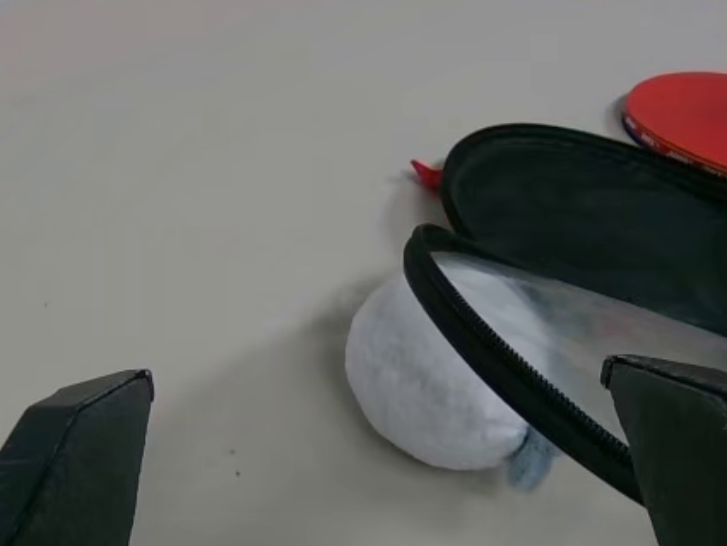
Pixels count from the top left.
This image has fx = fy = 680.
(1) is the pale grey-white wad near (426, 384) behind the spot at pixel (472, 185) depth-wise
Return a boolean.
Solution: False
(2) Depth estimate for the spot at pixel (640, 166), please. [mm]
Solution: About 355 mm
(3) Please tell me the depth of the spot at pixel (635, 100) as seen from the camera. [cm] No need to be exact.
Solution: About 40 cm
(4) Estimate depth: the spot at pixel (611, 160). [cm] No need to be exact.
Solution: About 36 cm
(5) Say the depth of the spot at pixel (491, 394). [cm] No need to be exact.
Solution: About 19 cm
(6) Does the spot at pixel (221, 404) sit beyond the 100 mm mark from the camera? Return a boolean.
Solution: True
